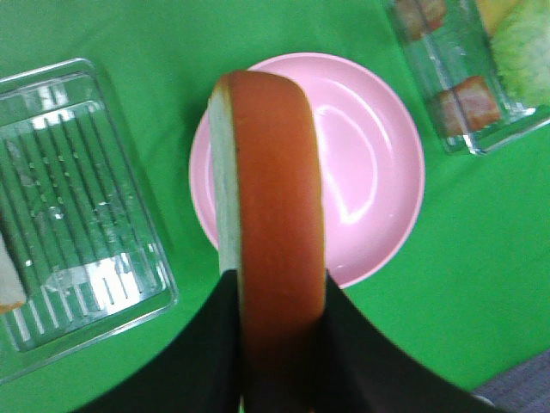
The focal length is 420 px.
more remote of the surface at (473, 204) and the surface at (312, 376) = surface at (473, 204)
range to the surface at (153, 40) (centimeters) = 37.0
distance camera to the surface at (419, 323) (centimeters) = 41.3
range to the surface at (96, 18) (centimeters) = 36.0
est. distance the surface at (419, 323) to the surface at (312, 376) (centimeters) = 36.2
